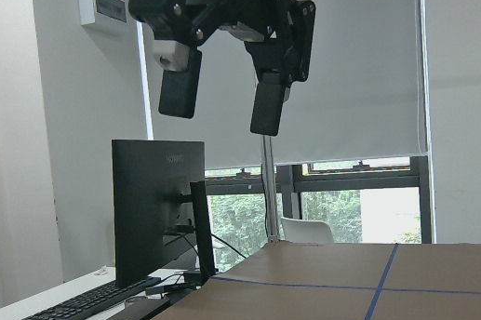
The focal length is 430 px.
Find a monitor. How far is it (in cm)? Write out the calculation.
Location: (159, 185)
Edge pixels: (161, 141), (164, 265)
Apparent size = √((164 − 161)² + (265 − 141)²) = 124 px
Physical size ≈ 31.2 cm
Distance = focal length × physical size ÷ apparent size = 430 × 31.2 ÷ 124 = 108.2 cm
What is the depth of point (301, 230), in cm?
209.7
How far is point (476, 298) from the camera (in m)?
0.807
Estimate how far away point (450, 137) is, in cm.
226.6
